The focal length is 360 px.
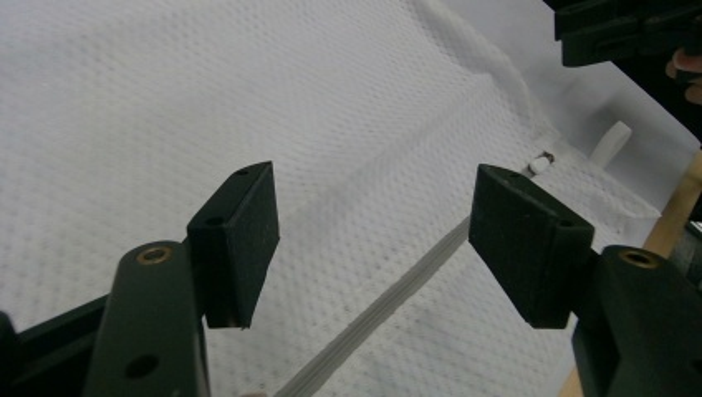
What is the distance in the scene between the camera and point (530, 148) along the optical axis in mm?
277

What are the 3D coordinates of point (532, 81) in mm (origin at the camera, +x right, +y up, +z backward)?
(163, 105, -322)

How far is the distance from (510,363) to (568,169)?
0.164 metres

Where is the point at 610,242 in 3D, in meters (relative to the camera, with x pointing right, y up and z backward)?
(0.188, -0.032, -0.258)

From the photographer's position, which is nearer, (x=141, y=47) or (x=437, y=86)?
(x=141, y=47)

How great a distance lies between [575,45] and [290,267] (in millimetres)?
242

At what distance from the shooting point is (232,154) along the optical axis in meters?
0.196

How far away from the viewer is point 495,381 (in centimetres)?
18.3

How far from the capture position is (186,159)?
188 mm

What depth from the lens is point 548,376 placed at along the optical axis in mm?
194

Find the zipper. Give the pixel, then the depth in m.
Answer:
(389,298), 0.185 m

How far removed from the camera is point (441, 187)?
0.231 m

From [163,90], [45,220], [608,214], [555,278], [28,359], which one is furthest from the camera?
[608,214]

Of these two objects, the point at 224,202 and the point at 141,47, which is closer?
the point at 224,202

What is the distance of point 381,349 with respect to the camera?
0.173 m

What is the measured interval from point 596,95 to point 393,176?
0.865 feet

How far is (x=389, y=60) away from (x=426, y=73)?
0.100 feet

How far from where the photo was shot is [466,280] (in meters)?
0.206
